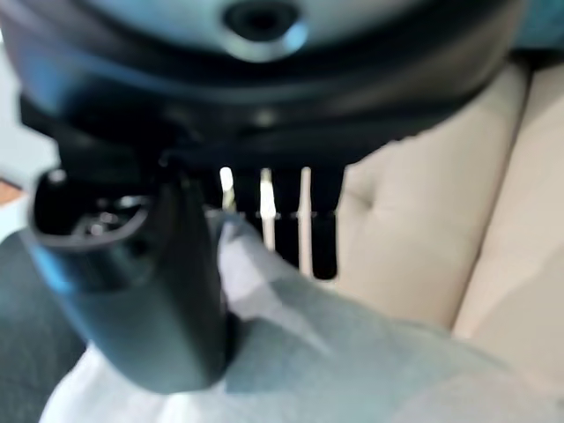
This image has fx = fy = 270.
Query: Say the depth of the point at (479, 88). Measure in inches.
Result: 2.5 inches
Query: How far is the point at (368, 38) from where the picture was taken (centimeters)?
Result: 5.0 centimeters
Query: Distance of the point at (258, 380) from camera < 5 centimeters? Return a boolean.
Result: false
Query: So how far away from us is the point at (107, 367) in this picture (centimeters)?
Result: 11.6 centimeters
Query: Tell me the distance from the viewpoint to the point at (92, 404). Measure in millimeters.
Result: 115 millimeters
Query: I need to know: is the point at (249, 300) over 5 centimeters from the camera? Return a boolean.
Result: true
